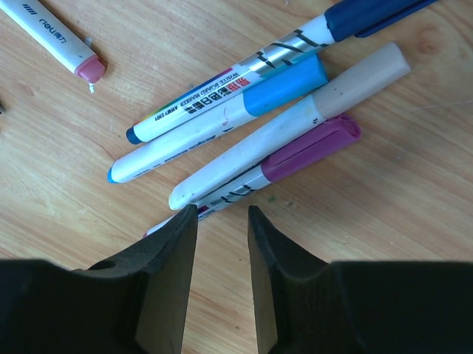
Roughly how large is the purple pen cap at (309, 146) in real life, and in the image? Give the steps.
True size ≈ 4.2 cm
Opposite edges: (263, 171), (356, 123)
Size in the image = √((356 − 263)² + (171 − 123)²) = 105 px
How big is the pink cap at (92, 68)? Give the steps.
True size ≈ 1.0 cm
Opposite edges: (83, 78), (100, 61)
Size in the image = √((100 − 83)² + (78 − 61)²) = 24 px
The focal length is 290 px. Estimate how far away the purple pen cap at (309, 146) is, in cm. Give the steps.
Distance = focal length × true size / size in the image = 290 × 4.2 / 105 = 11.6 cm
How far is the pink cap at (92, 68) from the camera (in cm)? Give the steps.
Distance = focal length × true size / size in the image = 290 × 1.0 / 24 = 12.1 cm
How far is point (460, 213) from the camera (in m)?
0.122
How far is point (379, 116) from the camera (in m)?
0.110
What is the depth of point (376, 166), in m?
0.121
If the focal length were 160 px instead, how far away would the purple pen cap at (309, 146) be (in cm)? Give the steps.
Distance = focal length × true size / size in the image = 160 × 4.2 / 105 = 6.4 cm
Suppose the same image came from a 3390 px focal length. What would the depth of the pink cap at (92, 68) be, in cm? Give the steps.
Distance = focal length × true size / size in the image = 3390 × 1.0 / 24 = 141.2 cm
